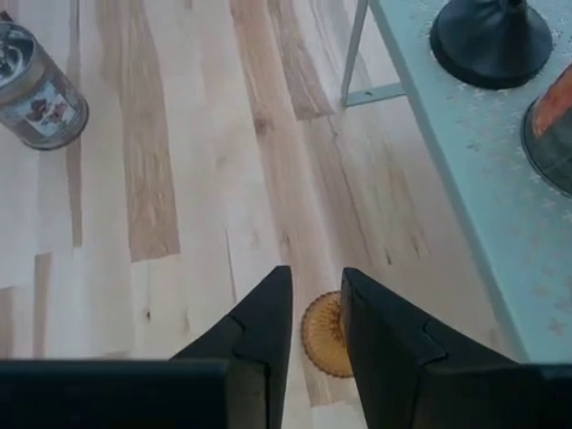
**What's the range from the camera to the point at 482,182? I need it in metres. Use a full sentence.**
In this image, the depth of the point at 482,182 is roughly 0.201 m.

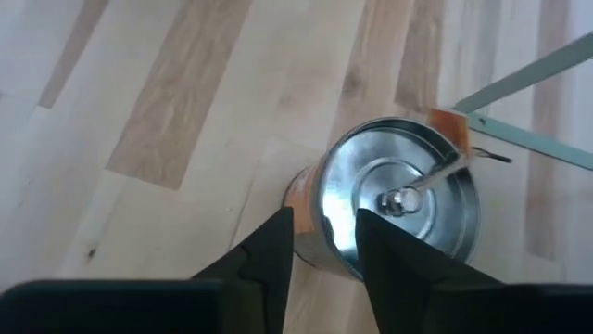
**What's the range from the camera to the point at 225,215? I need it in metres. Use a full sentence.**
In this image, the depth of the point at 225,215 is roughly 0.195 m.

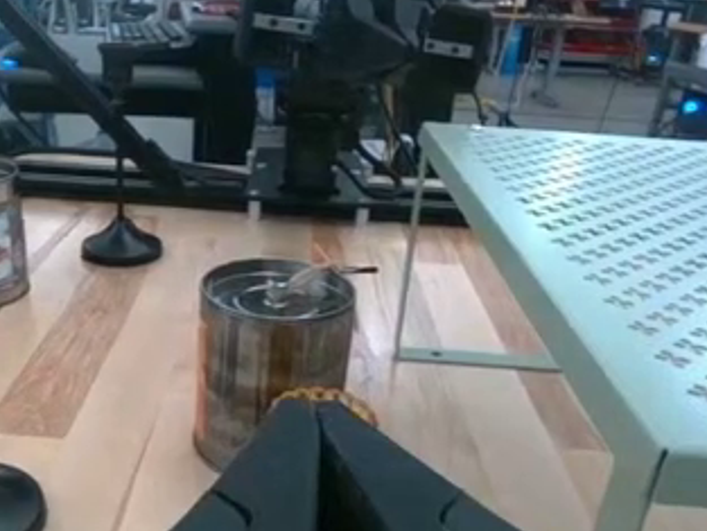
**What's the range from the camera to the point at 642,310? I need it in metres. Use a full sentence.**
In this image, the depth of the point at 642,310 is roughly 0.209 m.

